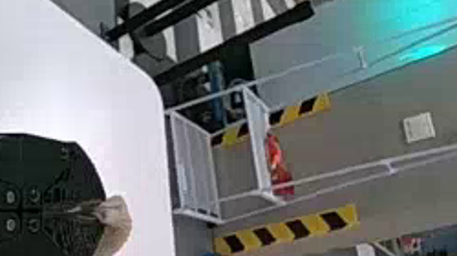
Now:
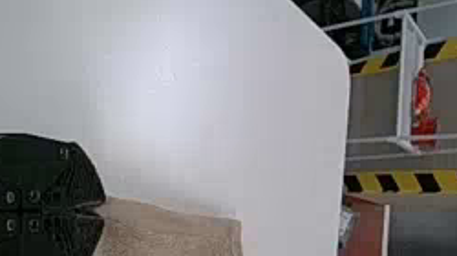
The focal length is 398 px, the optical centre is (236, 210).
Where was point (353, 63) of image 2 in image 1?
[213, 135]
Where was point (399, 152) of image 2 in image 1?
[267, 206]
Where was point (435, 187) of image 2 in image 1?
[305, 231]
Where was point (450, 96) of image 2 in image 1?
[298, 151]
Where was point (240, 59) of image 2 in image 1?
[24, 58]
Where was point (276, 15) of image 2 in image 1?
[65, 31]
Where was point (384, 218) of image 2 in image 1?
out of view
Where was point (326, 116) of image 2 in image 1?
[137, 124]
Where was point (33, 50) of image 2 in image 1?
out of view
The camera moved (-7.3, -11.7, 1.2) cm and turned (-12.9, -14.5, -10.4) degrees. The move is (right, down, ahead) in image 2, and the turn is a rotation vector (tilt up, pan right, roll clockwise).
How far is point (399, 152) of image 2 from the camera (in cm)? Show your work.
Same point in image 1: (267, 206)
Lens distortion: small
Without the rotation = (267, 206) rotated by (12.9, 14.5, 10.4) degrees = (384, 128)
Parallax in y = 128 − 152 = -24 px
Pixels from centre = 128 − 210 = -82 px
Depth = (focal length × move down − pixels from centre × move ahead) ÷ parallax = (398 × (-11.7) − (-82) × 1.2) ÷ (-24) = (-4656.6 − (-98.4)) ÷ (-24) = -4558.2 ÷ (-24) = 189.9 cm
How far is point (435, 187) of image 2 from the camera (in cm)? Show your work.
Same point in image 1: (305, 231)
Lens distortion: small
Without the rotation = (305, 231) rotated by (12.9, 14.5, 10.4) degrees = (420, 162)
Parallax in y = 162 − 187 = -25 px
Pixels from centre = 162 − 210 = -48 px
Depth = (focal length × move down − pixels from centre × move ahead) ÷ parallax = (398 × (-11.7) − (-48) × 1.2) ÷ (-25) = (-4656.6 − (-57.6)) ÷ (-25) = -4599 ÷ (-25) = 184.0 cm
